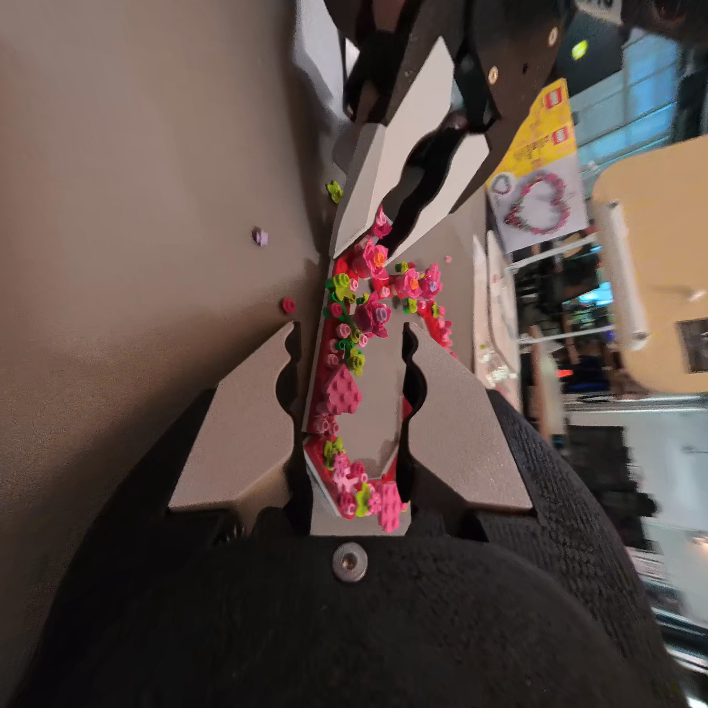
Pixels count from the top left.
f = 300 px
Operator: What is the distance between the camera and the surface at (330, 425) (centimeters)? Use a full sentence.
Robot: The z-distance from the camera to the surface at (330, 425) is 13.9 centimeters.
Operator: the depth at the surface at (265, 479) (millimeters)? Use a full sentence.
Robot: The distance between the lens and the surface at (265, 479) is 67 millimeters.
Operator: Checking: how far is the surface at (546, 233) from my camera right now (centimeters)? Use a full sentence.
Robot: The estimated depth of the surface at (546, 233) from the camera is 59.9 centimeters.
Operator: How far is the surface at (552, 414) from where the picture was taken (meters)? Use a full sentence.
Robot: The distance from the camera to the surface at (552, 414) is 1.610 meters.
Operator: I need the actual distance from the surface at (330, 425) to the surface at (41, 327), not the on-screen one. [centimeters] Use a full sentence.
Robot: The direct distance between the surface at (330, 425) and the surface at (41, 327) works out to 10.2 centimeters.
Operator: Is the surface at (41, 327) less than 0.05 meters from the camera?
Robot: No
